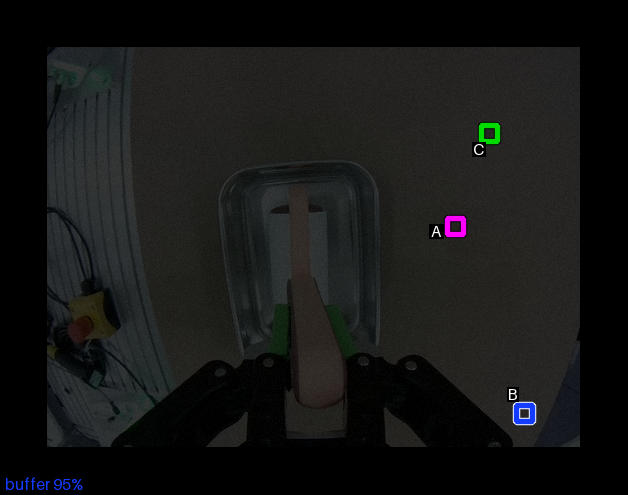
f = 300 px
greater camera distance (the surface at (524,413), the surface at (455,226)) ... surface at (524,413)
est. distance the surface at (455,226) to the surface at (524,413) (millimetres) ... 356
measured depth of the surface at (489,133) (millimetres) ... 268
